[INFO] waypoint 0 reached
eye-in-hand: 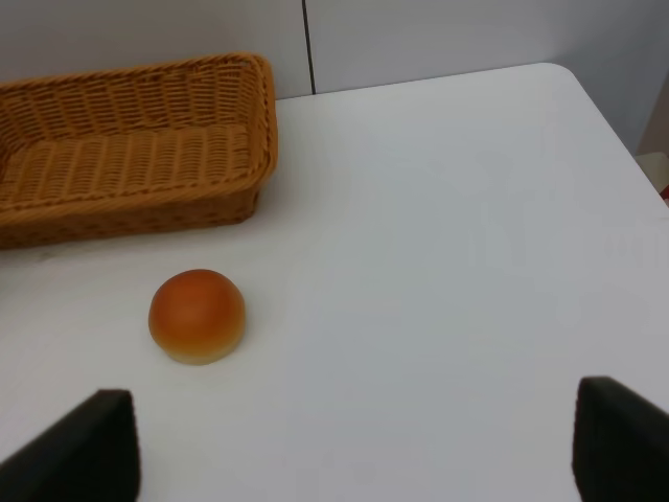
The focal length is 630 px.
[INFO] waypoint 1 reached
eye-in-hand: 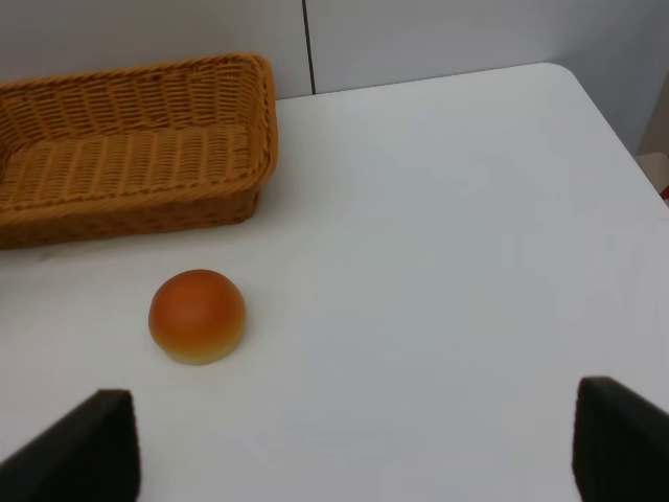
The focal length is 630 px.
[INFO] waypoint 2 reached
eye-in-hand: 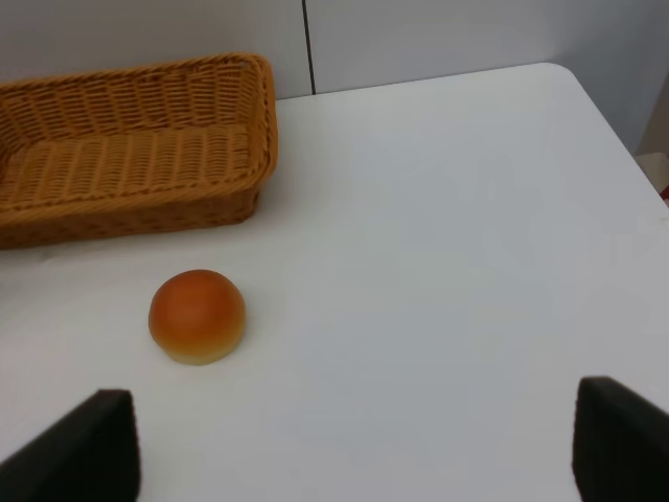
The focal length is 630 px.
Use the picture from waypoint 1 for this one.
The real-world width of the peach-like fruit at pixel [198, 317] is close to 66 millimeters.
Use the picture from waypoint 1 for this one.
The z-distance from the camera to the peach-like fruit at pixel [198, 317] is 422 millimeters.
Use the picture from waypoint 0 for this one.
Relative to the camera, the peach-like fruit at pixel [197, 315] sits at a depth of 422 millimeters.
